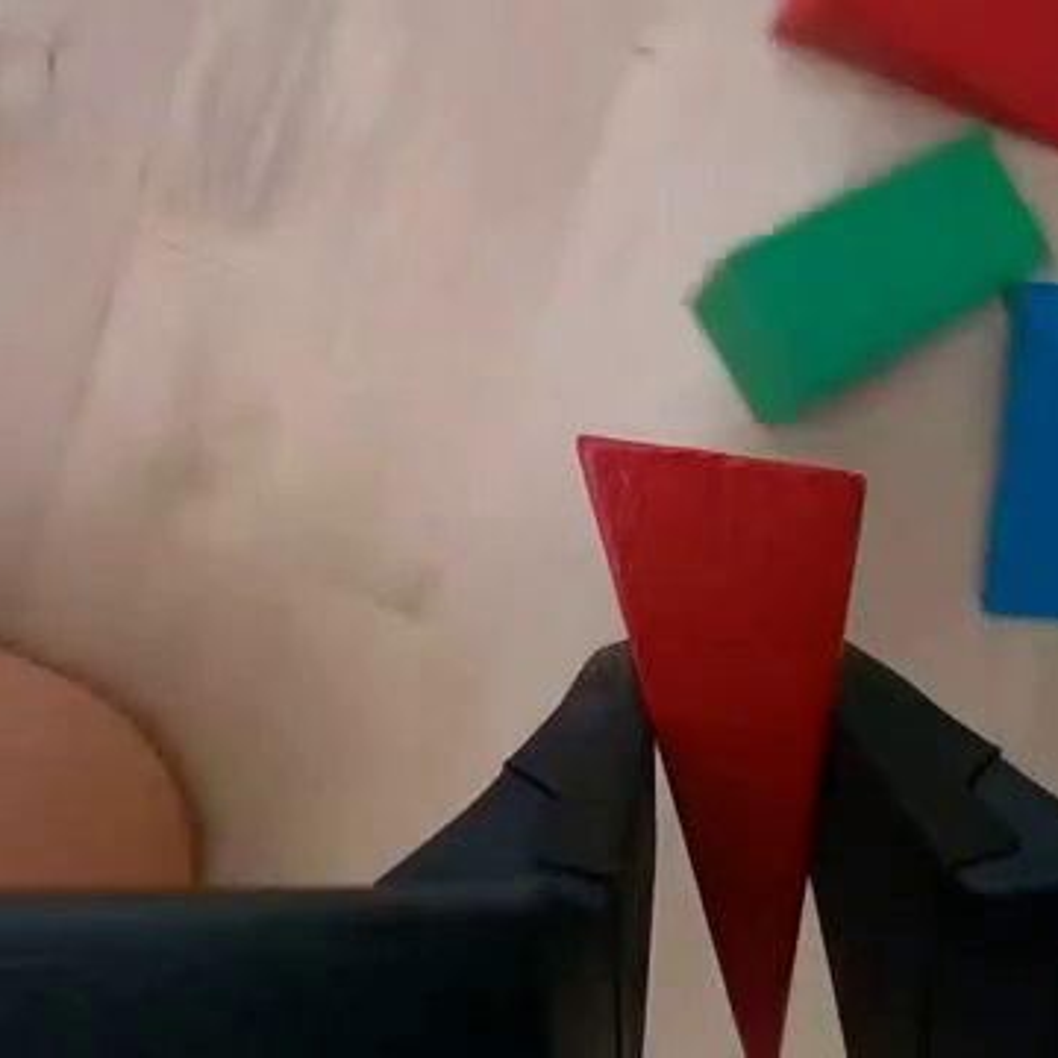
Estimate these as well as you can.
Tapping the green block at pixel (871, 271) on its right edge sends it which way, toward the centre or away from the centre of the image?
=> Toward the centre
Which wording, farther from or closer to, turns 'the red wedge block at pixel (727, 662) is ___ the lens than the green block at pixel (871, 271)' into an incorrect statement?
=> Farther from
